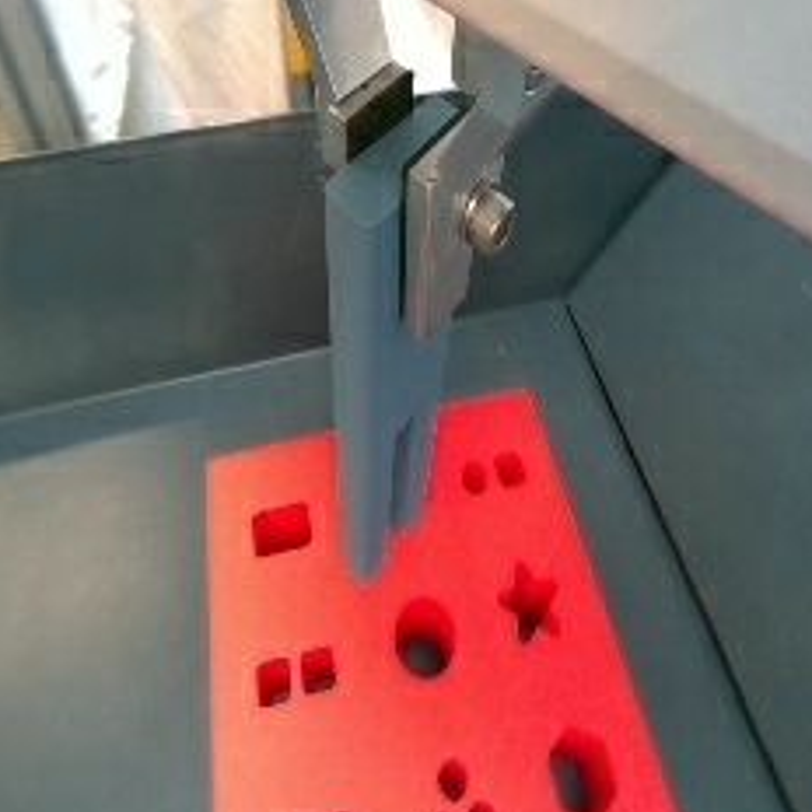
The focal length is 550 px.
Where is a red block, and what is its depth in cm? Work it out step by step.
Position in the image: (463, 659)
Endpoints: (211, 618), (603, 610)
Apparent size = √((603 - 211)² + (618 - 610)²) = 392 px
Real size ≈ 22.8 cm
Depth = focal length · real size / apparent size = 550 · 22.8 / 392 = 32.0 cm
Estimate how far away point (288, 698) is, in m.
0.319
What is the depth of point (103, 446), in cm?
42.7
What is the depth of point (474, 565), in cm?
33.1
